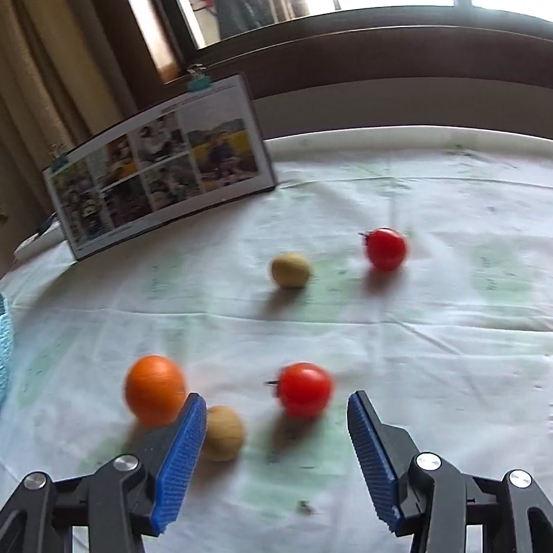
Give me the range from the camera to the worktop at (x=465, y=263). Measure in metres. 0.193 metres
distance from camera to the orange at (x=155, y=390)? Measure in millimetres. 156 millimetres
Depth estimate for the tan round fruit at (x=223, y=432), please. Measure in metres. 0.140 metres
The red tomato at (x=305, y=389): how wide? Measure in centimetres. 2.6 centimetres
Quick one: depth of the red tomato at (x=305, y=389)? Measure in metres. 0.146 metres
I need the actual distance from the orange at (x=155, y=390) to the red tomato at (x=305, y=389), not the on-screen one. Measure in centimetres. 7.6 centimetres
